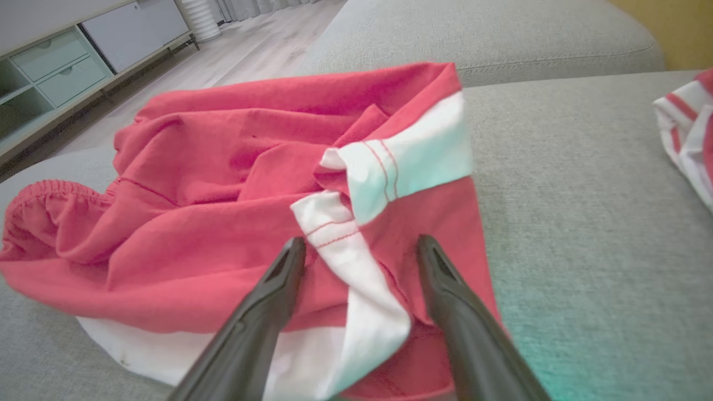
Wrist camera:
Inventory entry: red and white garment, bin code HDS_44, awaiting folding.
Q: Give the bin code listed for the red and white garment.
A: The bin code listed for the garment is HDS_44.
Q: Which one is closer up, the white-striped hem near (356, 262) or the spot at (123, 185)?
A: white-striped hem near (356, 262)
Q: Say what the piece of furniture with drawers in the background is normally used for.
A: Storing household things
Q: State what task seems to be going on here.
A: A gripper seems to be picking up or folding a piece of clothing on a sofa.
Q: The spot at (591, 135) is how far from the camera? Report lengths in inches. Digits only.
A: 6.4
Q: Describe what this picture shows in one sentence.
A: A red and white garment lies crumpled on a grey cushioned surface in front of two dark gripper fingers, with a cabinet and a wood-look floor in the background.
